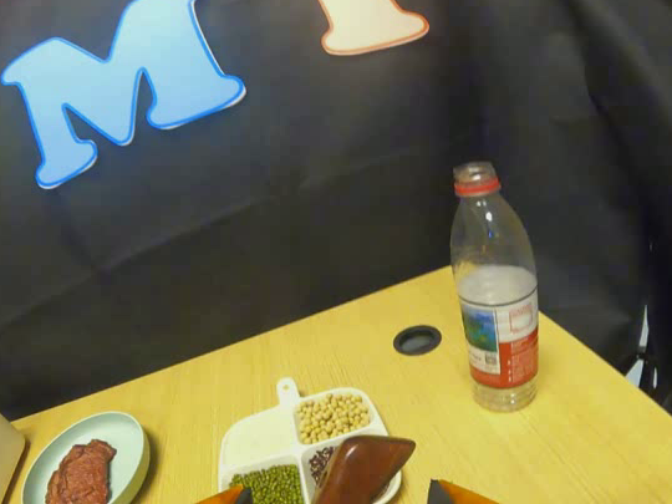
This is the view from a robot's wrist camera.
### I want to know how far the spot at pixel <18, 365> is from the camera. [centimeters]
53.0

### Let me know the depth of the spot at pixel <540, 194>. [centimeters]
54.2

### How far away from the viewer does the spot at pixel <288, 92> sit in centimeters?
51.5

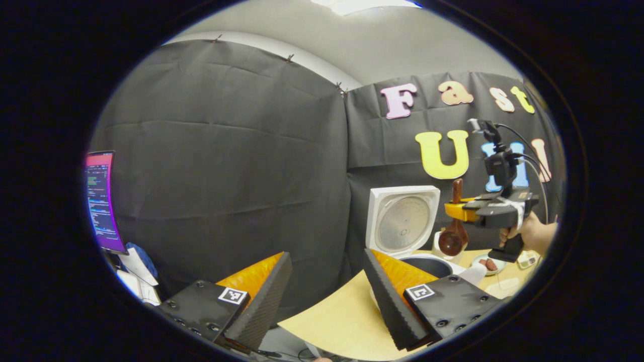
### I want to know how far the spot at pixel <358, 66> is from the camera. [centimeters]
213.3

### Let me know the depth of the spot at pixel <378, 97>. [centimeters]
110.8

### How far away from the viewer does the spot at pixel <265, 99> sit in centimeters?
73.9

